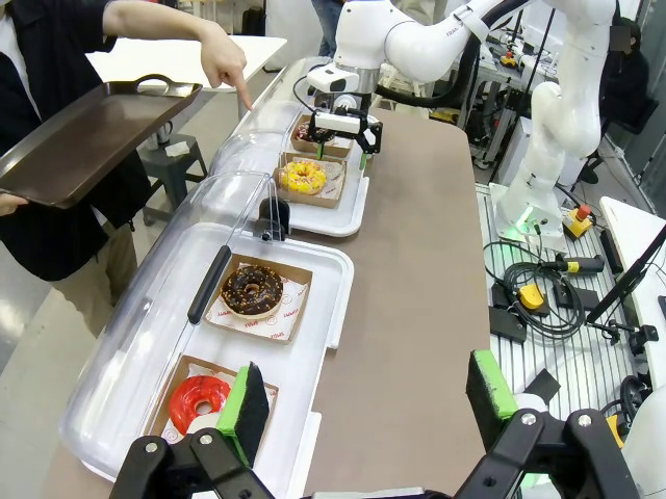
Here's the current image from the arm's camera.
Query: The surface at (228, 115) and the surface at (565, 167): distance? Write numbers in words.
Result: Two hundred forty-two centimetres
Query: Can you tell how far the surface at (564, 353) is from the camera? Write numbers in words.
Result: Seventy-three centimetres
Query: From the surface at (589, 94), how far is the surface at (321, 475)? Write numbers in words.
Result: Eighty-seven centimetres
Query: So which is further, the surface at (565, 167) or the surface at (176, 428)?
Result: The surface at (565, 167)
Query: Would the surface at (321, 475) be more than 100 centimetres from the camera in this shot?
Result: No
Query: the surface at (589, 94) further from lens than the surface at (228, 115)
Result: No
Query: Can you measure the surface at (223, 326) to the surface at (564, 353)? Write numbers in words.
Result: Seventy-three centimetres
